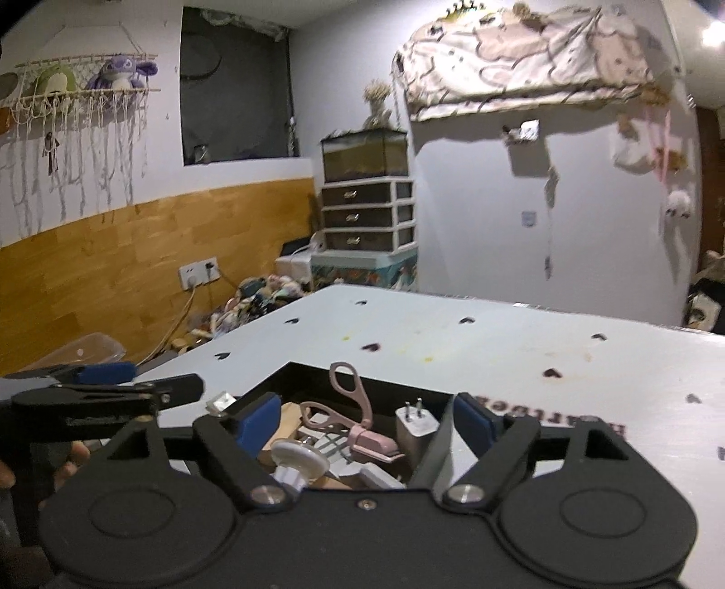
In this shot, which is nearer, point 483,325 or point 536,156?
point 483,325

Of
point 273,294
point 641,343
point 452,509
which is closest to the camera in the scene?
point 452,509

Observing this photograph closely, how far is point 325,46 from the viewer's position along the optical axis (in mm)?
1241

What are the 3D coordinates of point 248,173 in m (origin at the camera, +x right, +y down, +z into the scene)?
(-0.510, -0.588, 1.263)

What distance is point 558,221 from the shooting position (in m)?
1.02

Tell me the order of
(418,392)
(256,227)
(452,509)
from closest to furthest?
(452,509) < (418,392) < (256,227)

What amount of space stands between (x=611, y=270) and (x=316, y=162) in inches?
53.85

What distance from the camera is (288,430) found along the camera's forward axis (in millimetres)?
327

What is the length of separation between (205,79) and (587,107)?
1.47 metres

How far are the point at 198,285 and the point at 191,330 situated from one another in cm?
17.3

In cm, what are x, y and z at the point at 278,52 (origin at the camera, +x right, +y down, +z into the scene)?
(-47.0, -134.4, 130.3)

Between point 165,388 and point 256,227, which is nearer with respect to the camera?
point 165,388

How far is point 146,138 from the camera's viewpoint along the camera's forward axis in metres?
0.87

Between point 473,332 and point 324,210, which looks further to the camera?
point 324,210

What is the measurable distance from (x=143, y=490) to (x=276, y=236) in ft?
4.85

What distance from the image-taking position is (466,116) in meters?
1.06

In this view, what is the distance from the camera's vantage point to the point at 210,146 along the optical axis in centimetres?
113.7

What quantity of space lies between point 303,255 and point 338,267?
0.711 feet

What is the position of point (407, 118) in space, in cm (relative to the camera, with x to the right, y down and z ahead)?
(15.1, -78.7, 119.4)

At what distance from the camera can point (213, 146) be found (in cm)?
115.3

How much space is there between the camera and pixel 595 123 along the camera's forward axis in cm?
80.3

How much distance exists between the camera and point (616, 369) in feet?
1.30

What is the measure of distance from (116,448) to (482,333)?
1.848ft
